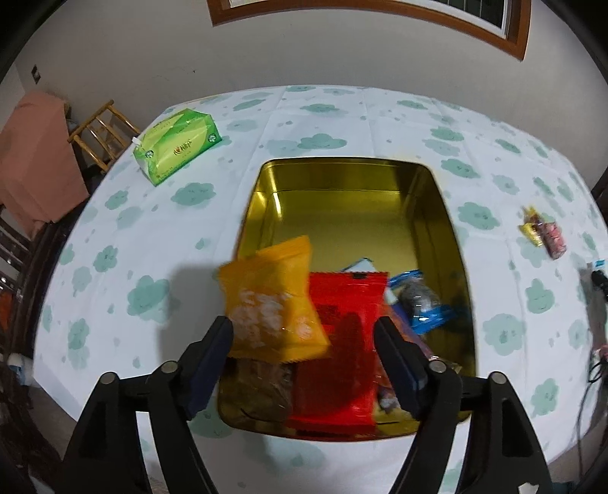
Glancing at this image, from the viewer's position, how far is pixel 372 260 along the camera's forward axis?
218 mm

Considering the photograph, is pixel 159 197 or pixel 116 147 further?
pixel 116 147

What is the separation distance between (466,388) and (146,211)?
1.251 feet

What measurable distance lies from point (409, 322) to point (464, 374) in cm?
6.3

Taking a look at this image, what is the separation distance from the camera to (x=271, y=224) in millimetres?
244

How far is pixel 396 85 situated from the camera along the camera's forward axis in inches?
33.16

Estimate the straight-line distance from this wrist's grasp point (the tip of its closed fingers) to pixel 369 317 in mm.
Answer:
43

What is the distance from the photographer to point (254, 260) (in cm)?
15.2

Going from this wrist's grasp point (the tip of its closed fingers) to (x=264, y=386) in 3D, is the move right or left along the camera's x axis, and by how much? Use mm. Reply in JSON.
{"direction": "left", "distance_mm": 25}

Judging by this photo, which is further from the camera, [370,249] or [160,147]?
[160,147]

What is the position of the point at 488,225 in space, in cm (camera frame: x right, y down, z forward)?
(23.0, -4.1, 22.3)

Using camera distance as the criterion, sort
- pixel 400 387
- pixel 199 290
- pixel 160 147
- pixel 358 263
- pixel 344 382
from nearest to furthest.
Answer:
pixel 400 387 → pixel 344 382 → pixel 358 263 → pixel 199 290 → pixel 160 147

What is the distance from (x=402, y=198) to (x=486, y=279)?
0.438 ft

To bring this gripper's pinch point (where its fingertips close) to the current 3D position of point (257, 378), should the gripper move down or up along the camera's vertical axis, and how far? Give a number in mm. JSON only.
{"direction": "down", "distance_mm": 43}

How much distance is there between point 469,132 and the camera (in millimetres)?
325

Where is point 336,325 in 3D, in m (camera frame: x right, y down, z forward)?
(0.021, 0.042, 0.142)

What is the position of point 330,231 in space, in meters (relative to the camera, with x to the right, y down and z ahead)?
(0.028, -0.027, 0.236)

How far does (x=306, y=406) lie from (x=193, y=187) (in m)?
0.296

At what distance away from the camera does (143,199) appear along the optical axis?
11.70 inches

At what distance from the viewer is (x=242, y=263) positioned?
15.4 cm

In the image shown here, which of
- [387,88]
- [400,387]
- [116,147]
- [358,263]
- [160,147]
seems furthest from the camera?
[116,147]

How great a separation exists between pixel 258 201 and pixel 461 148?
13.61 inches

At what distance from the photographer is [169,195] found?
291mm

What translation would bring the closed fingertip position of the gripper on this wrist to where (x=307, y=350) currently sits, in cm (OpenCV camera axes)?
(0.3, 2.0, 0.2)

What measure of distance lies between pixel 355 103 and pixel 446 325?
41.0 cm

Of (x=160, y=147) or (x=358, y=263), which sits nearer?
(x=358, y=263)

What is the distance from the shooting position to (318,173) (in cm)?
23.5
